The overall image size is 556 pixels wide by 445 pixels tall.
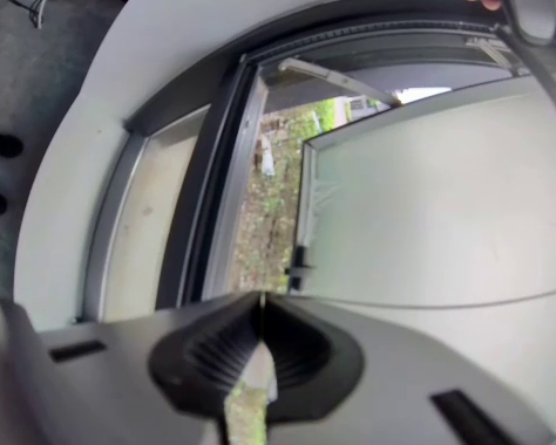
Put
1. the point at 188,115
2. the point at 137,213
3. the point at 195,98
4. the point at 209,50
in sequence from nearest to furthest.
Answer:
the point at 209,50
the point at 195,98
the point at 188,115
the point at 137,213

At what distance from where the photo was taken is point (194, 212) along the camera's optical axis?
0.22m

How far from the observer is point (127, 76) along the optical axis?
339mm

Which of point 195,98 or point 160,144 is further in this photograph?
point 160,144

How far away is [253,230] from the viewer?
1.70 metres

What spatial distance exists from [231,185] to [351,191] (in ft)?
1.08

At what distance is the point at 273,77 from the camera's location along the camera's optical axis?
0.34 metres

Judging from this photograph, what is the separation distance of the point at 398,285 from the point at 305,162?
1.339 feet

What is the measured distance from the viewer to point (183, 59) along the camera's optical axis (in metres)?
0.32

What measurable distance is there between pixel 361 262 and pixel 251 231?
4.536 ft

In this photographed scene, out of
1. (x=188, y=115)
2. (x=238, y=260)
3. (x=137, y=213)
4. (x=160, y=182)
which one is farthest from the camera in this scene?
(x=238, y=260)

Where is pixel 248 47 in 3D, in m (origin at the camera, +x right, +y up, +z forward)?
(-0.057, 0.377, 0.273)

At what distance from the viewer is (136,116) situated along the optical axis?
0.50m

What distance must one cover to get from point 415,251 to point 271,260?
1415mm

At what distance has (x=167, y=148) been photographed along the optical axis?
2.423 ft

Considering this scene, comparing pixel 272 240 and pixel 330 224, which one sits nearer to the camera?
pixel 330 224

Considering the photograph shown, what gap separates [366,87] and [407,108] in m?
0.12

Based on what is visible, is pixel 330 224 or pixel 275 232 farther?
pixel 275 232

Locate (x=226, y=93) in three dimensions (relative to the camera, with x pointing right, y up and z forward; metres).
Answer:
(-0.092, 0.242, 0.270)

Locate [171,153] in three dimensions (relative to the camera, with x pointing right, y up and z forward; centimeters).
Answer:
(-54.7, 35.2, 77.4)

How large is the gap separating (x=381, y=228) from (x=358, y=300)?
169 mm

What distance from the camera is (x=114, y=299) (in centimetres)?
52.5

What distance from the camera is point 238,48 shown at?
10.94 inches
